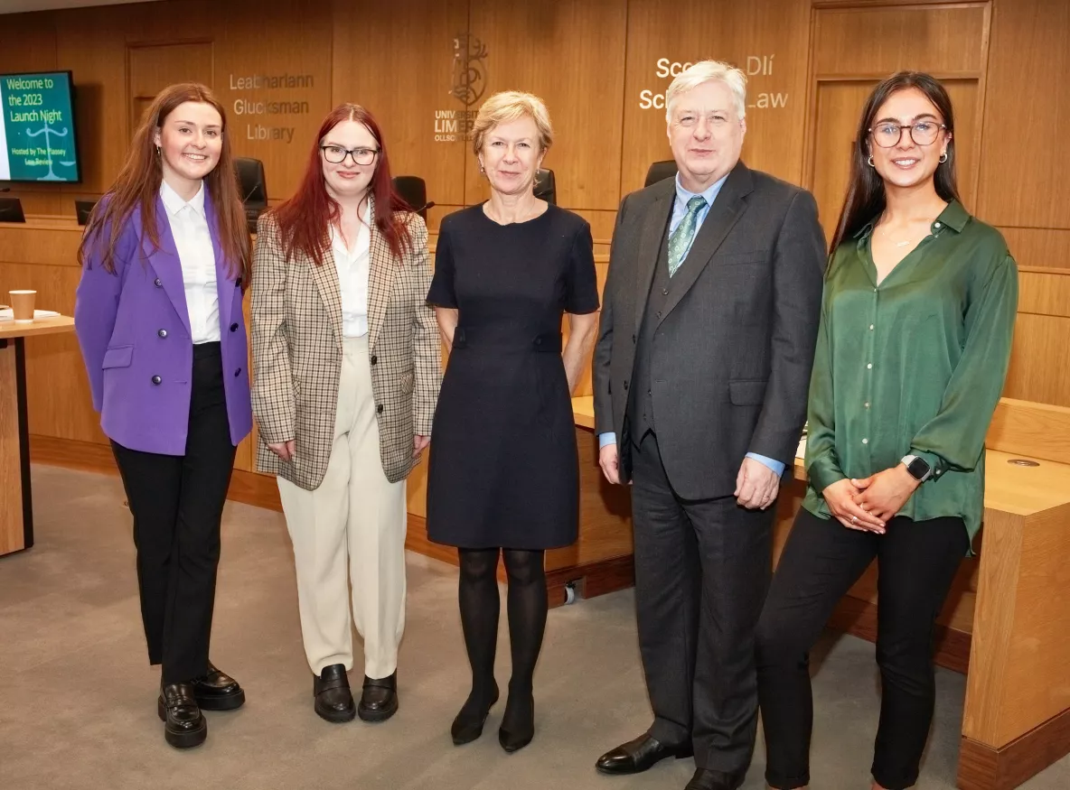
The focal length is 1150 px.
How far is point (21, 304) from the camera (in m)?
4.54
